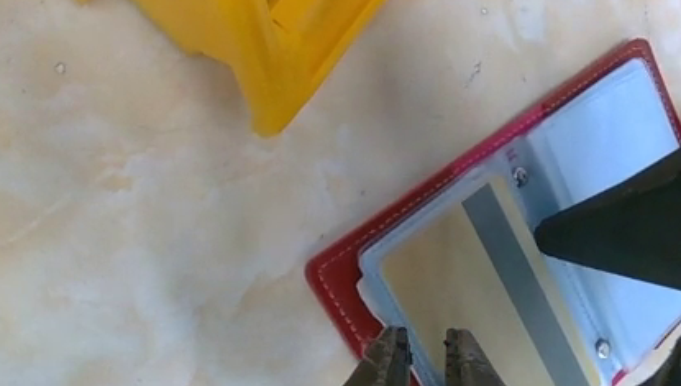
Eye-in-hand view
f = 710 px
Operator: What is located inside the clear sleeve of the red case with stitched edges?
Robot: A beige card with a grey stripe is inside the clear sleeve.
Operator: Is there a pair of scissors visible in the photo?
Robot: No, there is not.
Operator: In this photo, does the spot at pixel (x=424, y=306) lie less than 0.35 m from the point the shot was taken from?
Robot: Yes.
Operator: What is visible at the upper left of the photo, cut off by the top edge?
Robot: It is a bright yellow object with a smooth surface, only partly in view.
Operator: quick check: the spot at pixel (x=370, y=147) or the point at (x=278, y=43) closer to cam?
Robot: The point at (x=278, y=43).
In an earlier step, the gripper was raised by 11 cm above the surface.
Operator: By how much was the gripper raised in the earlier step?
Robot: By 11 cm.
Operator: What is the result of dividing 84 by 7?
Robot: The result of dividing 84 by 7 is 12.
